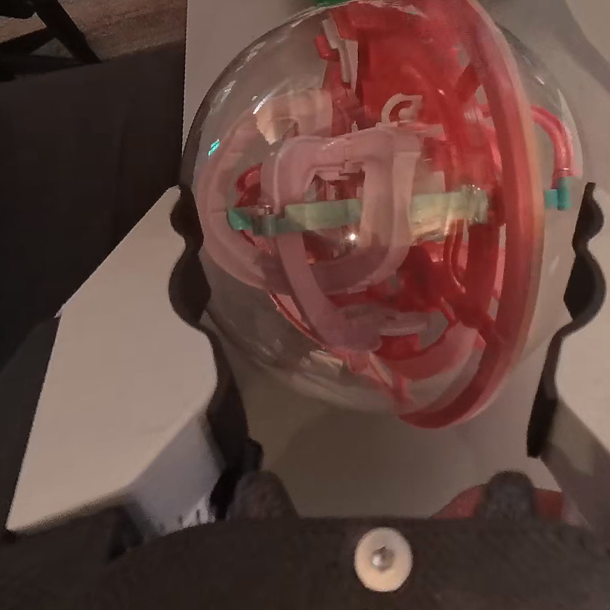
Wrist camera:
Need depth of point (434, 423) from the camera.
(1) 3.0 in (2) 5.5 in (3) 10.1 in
(2)
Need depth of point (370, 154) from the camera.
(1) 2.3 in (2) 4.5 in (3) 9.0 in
(2)
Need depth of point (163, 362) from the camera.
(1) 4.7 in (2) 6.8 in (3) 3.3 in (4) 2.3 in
(3)
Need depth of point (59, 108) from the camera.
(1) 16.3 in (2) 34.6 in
(1)
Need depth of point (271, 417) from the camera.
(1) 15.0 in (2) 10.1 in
(2)
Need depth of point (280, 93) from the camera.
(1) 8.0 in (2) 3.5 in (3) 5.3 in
(3)
